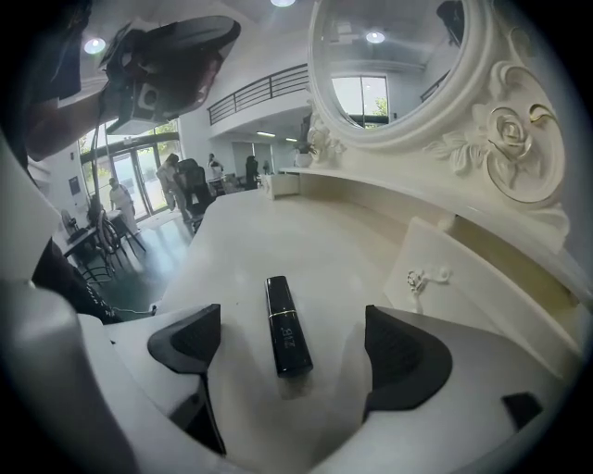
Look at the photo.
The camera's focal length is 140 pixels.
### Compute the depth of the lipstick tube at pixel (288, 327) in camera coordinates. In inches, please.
3.5 in

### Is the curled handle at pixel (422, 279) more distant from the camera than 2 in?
yes

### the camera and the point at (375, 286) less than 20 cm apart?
yes

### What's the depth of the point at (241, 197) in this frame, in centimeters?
52.0 cm

